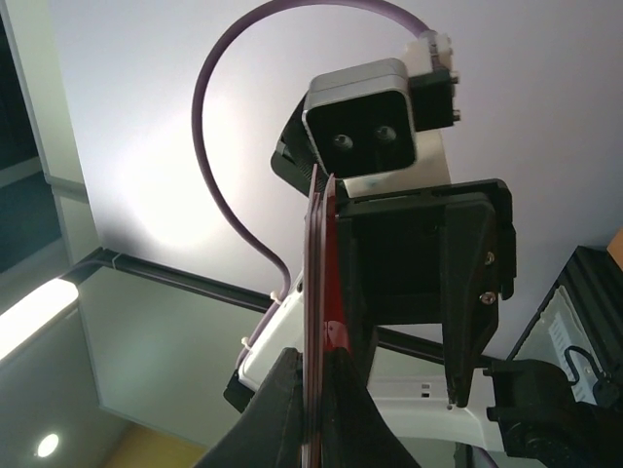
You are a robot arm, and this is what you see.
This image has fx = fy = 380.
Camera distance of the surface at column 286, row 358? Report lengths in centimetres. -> I'd say 8.1 centimetres.
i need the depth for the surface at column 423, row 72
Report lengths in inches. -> It's 5.9 inches away.
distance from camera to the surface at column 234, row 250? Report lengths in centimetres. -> Roughly 77.9 centimetres.
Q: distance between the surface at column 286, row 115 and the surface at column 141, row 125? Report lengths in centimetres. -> Straight line: 28.0 centimetres.
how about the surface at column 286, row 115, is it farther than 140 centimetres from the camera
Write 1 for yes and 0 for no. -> 0
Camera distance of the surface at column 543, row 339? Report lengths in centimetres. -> Around 61.6 centimetres.
